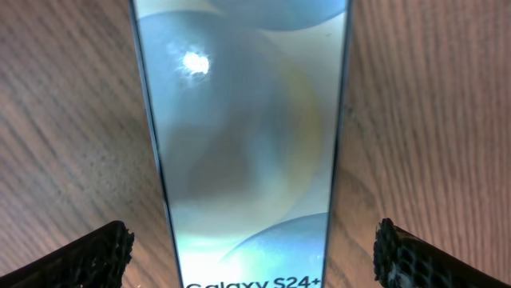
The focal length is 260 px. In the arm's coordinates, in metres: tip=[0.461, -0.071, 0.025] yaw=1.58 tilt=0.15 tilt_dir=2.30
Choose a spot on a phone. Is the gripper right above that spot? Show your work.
Phone: at (243, 58)
Spot straight below the gripper: (248, 203)
Offset right in the image ≈ -0.002 m
Offset up in the image ≈ 0.061 m
Image right, in the arm's axes = (cos(yaw), sin(yaw)) = (cos(1.58), sin(1.58)) = (-0.009, 1.000)
Image up, in the arm's axes = (-sin(yaw), cos(yaw)) = (-1.000, -0.009)
Move = offset right × image right + offset up × image up = -0.002 × (-0.009, 1.000) + 0.061 × (-1.000, -0.009) = (-0.061, -0.003) m
Target = tip + move = (0.461, -0.071) + (-0.061, -0.003) = (0.400, -0.074) m
Distance to move = √((-0.061)² + (-0.003)²) = 0.061 m
Lined up (within 0.02 m)? 0.061 ≥ 0.02, so no
